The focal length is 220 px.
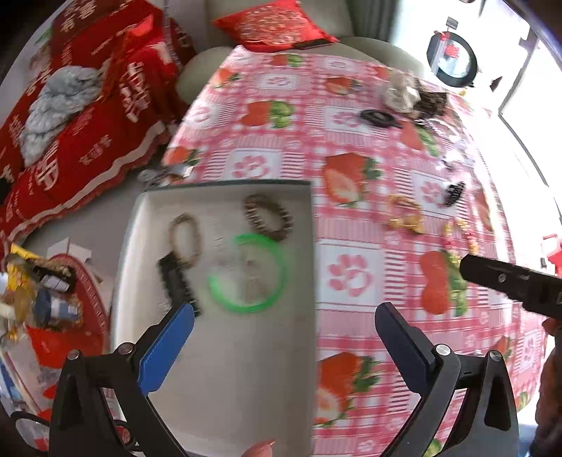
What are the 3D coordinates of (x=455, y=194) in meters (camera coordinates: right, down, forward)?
(0.236, -0.063, 0.225)

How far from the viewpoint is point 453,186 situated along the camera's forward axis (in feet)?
0.766

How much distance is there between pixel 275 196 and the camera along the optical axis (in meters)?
0.230

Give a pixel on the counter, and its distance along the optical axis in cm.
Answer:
(351, 387), 17.1 cm

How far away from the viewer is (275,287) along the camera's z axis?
0.668ft

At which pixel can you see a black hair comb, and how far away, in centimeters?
[176,281], 20.3 centimeters

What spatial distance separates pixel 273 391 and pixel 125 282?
194mm

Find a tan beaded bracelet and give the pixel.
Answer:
(186, 243)

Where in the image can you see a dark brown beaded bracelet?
[269,216]

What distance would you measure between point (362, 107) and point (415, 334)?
1.217ft

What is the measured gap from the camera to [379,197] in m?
0.242

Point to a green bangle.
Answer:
(248, 274)

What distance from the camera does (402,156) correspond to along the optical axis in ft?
0.873

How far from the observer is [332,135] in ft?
0.925

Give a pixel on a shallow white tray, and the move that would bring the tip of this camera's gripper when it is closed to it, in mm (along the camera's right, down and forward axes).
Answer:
(225,369), offset (-56, 89, 46)

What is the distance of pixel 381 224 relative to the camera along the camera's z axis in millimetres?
230

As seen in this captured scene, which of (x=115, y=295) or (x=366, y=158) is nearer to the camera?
(x=115, y=295)

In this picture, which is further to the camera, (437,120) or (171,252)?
(437,120)

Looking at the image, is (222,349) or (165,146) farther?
(165,146)

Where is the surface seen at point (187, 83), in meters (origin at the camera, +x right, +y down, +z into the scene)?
(-0.300, -0.493, 0.499)

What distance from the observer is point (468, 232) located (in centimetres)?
22.1

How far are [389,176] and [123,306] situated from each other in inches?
14.14

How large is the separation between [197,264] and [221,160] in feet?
0.480
